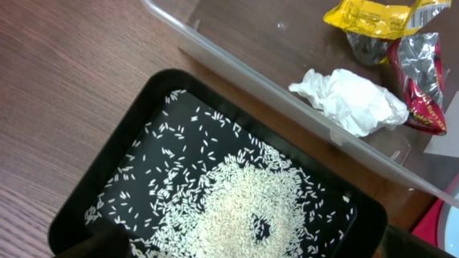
How far laterally do the gripper fingers have to travel to be aligned with the yellow wrapper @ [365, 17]? No need to be exact.
Answer:
Right: 10 cm
In this camera frame, is the yellow wrapper above or below where the gripper is pointing, i.e. should it move up or down?
Answer:
Up
what in-plane offset gets the end effector aligned with the black tray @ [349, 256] in the wrist cam view
No need to be exact.
Answer:
Right: 10 cm; down: 16 cm
can u tell if the white tissue wad is left or right of gripper
Answer:
Right
